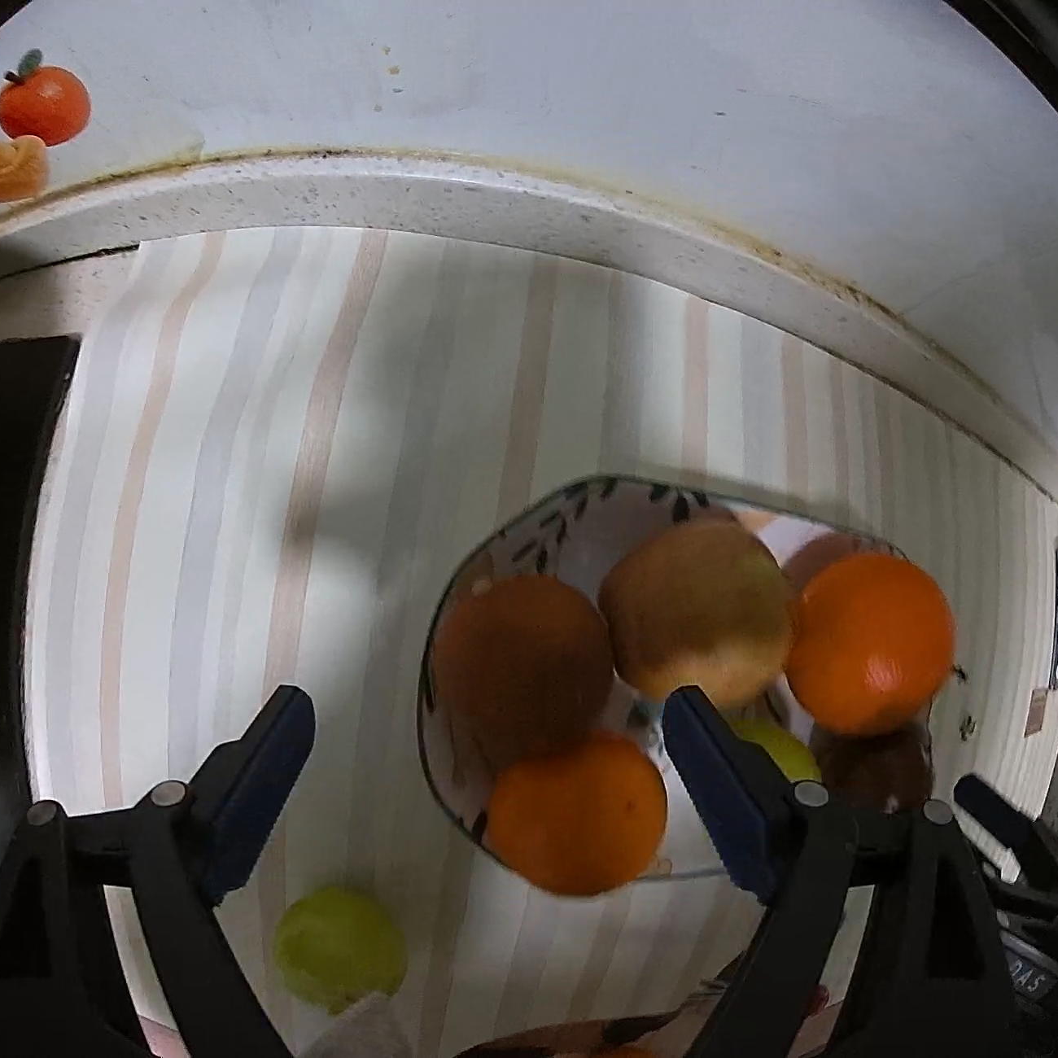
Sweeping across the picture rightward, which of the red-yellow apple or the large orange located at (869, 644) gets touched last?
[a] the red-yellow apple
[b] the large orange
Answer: b
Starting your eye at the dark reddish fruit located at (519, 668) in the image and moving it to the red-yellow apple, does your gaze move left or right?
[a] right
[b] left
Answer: a
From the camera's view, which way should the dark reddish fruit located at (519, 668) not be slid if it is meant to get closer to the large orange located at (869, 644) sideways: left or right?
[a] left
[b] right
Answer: a
